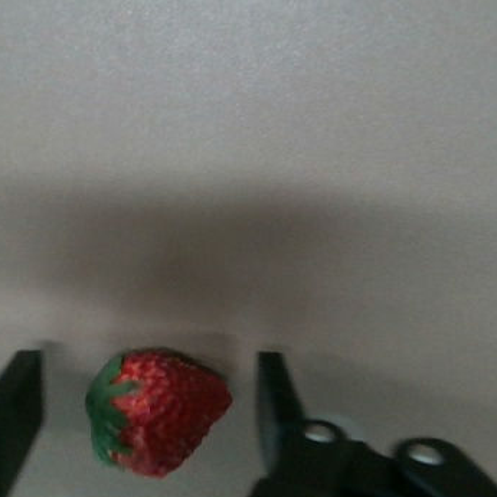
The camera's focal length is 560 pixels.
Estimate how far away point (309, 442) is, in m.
0.110
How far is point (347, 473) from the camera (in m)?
0.104
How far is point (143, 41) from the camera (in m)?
0.153
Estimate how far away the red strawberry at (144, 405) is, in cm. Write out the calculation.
True span ≈ 3.2 cm
Opposite edges: (101, 371), (196, 446)
Apparent span = √((196 - 101)² + (446 - 371)²) = 121 px
Depth = focal length × true span / apparent span = 560 × 3.2 / 121 = 14.8 cm
